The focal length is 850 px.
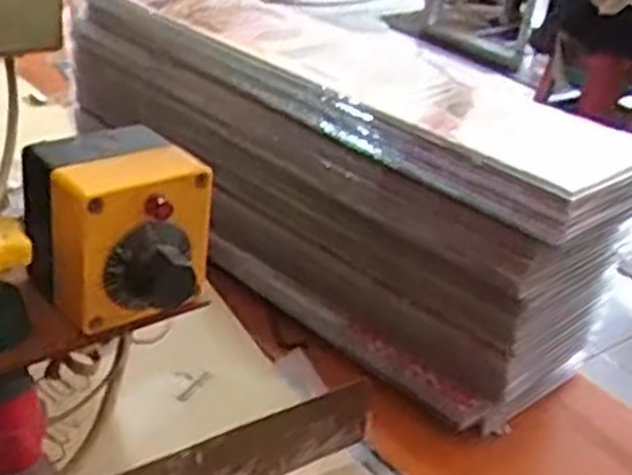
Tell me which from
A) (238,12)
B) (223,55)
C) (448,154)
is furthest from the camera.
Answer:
(238,12)

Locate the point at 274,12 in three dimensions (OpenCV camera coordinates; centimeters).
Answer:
(-4.2, -22.3, 85.4)

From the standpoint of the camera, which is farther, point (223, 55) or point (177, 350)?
point (223, 55)

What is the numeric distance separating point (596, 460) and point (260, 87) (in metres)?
0.405

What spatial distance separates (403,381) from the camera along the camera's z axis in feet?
2.230

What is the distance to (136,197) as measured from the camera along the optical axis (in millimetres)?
391

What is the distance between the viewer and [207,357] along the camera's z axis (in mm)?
661

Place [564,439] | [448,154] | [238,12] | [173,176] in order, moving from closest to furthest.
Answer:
[173,176]
[448,154]
[564,439]
[238,12]

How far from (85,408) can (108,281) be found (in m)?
0.114

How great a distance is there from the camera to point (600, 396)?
0.706 m

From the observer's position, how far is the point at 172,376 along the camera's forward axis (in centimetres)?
65.3

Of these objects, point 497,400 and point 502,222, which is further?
point 497,400

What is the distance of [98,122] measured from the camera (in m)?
0.929

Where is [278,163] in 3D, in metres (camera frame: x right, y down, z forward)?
(-0.032, -0.064, 0.732)

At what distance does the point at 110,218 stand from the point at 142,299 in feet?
0.152

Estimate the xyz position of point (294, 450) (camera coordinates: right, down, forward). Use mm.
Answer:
(-15, 145, 579)

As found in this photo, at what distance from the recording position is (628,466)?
65.2cm

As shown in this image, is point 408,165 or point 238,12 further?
point 238,12

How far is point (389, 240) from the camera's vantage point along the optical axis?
2.151 feet

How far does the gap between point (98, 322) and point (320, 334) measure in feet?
1.148

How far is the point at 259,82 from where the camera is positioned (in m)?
0.730

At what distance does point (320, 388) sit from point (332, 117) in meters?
0.215

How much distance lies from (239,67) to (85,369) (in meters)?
0.351
